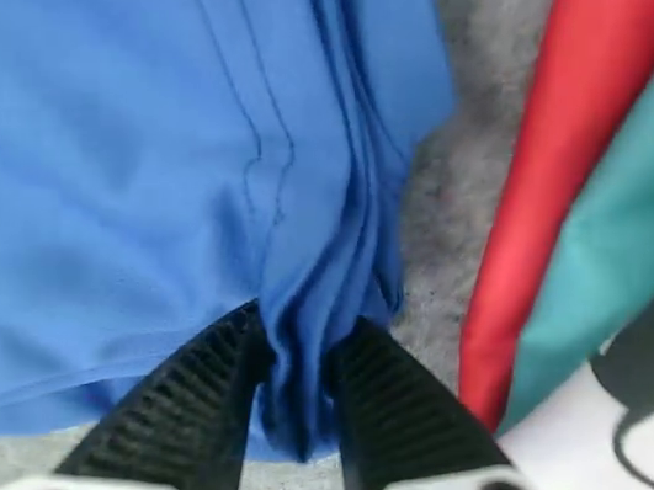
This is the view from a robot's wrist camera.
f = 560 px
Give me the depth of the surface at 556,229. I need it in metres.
0.133 metres
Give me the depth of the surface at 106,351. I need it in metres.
0.153 metres
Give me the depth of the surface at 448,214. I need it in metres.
0.149 metres
